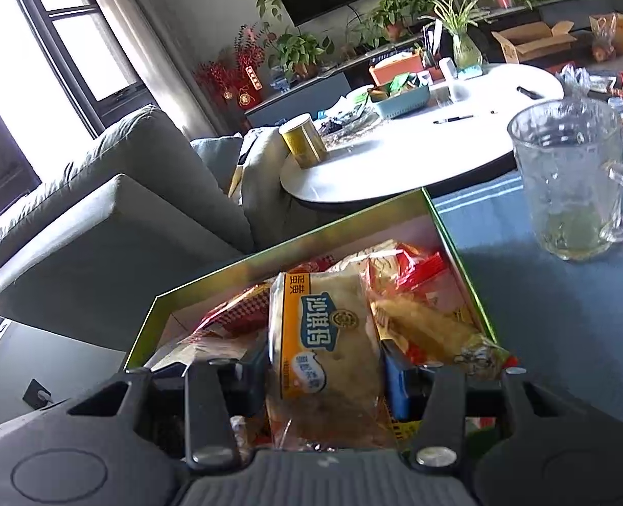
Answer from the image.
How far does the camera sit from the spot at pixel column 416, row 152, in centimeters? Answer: Close to 71.5 centimeters.
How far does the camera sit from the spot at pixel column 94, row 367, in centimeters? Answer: Close to 115.9 centimeters.
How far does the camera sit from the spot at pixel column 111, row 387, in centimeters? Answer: Close to 7.8 centimeters.
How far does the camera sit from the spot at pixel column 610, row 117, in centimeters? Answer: Close to 18.1 centimeters.
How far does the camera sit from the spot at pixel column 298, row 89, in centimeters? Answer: Close to 213.5 centimeters.
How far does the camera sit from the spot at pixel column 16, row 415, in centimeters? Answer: Close to 78.9 centimeters.
